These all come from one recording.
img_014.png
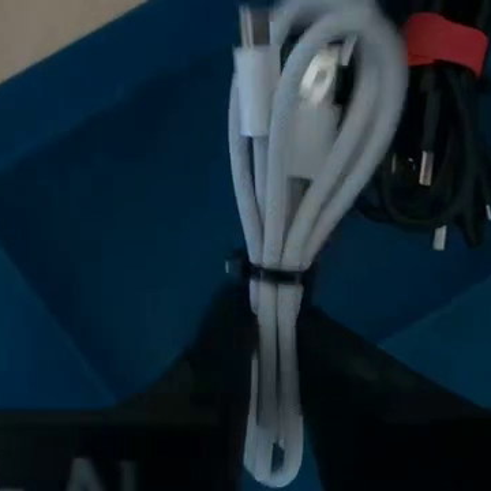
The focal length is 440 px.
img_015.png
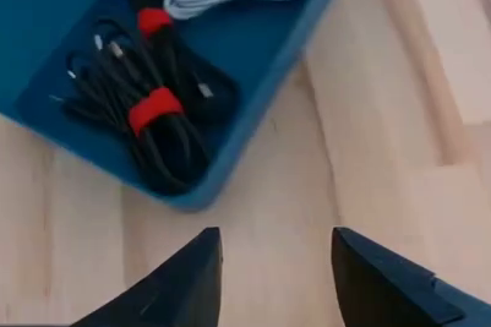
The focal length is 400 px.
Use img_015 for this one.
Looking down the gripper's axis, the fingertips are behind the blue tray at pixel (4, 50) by 18.2 cm.
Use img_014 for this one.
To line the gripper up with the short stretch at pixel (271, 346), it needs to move 0.2 cm to the left.
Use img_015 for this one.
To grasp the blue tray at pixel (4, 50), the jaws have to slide left.
